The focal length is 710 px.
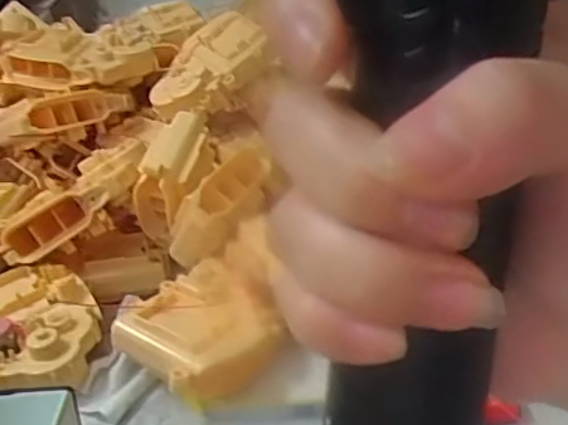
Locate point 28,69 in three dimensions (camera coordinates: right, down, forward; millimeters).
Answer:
(-188, -105, 526)

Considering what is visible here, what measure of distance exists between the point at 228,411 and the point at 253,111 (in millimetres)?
264

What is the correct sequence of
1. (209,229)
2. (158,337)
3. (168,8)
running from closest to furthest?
(158,337)
(209,229)
(168,8)

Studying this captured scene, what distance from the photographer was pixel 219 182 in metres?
0.418

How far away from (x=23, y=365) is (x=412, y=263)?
0.296 metres

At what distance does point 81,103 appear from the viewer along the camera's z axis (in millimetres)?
511

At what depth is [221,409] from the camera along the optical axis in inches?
14.24

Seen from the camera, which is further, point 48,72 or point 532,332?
point 48,72

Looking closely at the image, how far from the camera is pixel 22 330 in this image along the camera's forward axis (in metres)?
0.388

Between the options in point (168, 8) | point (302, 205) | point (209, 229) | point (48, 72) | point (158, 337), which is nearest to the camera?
point (302, 205)

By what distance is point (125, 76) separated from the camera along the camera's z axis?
0.528 meters

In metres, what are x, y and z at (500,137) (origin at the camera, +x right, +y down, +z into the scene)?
(0.037, -0.013, 0.120)

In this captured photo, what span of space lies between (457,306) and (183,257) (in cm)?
31.5

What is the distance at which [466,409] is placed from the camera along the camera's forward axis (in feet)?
0.504

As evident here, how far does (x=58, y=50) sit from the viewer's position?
0.529 metres

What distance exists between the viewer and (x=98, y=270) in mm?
451

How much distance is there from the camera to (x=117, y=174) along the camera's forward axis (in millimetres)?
435

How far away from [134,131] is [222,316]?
20.0 cm

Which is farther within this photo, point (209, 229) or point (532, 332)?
point (209, 229)

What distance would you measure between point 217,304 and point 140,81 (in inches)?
9.11

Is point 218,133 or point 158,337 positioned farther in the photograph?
point 218,133

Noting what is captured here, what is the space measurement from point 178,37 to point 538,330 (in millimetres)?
541

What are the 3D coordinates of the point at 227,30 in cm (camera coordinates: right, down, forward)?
(-4.3, -13.8, 54.2)
